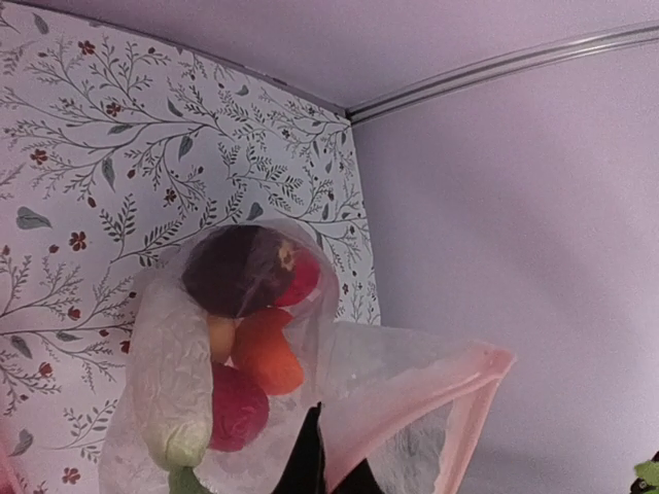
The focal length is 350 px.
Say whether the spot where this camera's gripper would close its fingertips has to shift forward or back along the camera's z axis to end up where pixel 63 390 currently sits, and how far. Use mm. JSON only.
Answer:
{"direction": "forward", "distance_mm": 116}

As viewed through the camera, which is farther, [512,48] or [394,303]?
[394,303]

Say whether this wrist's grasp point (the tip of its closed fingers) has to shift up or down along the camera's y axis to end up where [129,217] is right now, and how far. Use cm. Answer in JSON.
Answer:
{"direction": "up", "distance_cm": 7.5}

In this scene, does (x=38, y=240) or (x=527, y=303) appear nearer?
(x=38, y=240)

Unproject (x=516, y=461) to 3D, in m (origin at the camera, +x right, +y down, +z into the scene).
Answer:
(0.384, 0.443, 0.542)

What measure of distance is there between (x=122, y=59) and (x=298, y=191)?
0.29m

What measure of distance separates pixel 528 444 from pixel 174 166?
2.475 feet

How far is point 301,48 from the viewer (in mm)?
446

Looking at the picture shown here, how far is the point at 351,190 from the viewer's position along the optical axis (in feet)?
2.04

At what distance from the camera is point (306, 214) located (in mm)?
503

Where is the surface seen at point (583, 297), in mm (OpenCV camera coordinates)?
(434, 94, 479)

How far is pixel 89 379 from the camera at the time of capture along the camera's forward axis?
23.0cm

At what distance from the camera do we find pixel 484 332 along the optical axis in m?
0.58

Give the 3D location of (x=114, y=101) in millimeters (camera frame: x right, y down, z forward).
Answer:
(-207, -138, 282)

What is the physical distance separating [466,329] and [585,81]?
0.50 m

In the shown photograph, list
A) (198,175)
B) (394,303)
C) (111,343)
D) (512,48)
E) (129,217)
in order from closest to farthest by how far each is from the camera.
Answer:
(111,343) → (129,217) → (198,175) → (512,48) → (394,303)

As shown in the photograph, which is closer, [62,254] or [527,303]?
[62,254]

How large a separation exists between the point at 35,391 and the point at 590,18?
805 millimetres

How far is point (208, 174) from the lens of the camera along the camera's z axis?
0.37 metres

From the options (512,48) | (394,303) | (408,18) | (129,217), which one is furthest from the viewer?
(394,303)

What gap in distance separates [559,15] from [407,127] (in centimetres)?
35.7

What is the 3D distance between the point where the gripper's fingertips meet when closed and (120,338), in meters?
0.25

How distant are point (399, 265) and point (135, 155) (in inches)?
20.21

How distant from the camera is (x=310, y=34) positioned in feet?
1.35

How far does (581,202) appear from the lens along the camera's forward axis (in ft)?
1.56

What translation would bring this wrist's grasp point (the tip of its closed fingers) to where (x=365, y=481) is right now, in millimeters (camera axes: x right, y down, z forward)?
(7, -5, -35)

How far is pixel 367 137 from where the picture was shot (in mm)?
696
